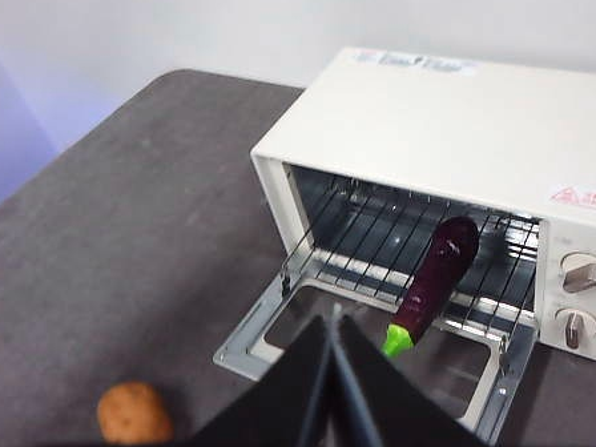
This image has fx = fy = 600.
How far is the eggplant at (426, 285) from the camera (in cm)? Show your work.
Real span ≈ 3.6 cm
Edge pixels: (413, 279), (448, 296)
Span in pixels = √((448 − 413)² + (296 − 279)²) = 39 px
Distance from the camera = focal length × real span / span in pixels = 600 × 3.6 / 39 = 55.4 cm
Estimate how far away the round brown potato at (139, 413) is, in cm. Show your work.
Real span ≈ 6.7 cm
Edge pixels: (97, 413), (166, 413)
Span in pixels = 166 − 97 = 69 px
Distance from the camera = focal length × real span / span in pixels = 600 × 6.7 / 69 = 58.3 cm
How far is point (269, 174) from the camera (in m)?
0.620
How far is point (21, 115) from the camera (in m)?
1.612
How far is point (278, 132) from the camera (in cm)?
61.8
